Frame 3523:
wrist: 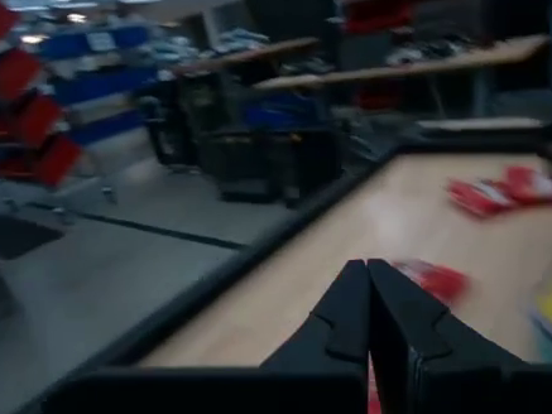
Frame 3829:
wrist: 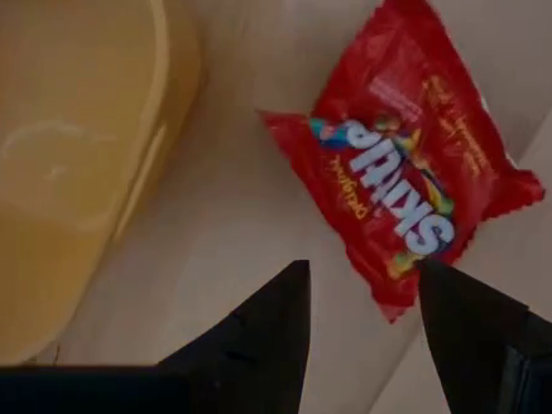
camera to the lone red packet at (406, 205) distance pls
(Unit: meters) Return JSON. {"result_m": 0.12}
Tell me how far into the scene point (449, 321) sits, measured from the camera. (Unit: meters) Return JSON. {"result_m": 0.08}
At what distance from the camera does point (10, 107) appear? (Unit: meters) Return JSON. {"result_m": 0.14}
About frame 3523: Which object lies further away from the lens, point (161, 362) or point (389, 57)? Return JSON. {"result": "point (389, 57)"}
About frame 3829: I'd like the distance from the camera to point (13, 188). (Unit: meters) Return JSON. {"result_m": 0.15}
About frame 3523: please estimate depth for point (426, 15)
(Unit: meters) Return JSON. {"result_m": 2.74}
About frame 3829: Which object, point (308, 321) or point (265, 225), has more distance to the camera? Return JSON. {"result": "point (265, 225)"}
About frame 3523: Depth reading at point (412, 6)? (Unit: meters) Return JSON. {"result_m": 2.92}
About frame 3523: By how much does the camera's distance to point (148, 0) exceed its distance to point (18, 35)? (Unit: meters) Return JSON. {"result_m": 1.57}
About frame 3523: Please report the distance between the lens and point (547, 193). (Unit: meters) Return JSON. {"result_m": 0.38}
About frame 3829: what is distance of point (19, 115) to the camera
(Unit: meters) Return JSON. {"result_m": 0.14}
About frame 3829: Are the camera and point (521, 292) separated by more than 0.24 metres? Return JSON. {"result": false}
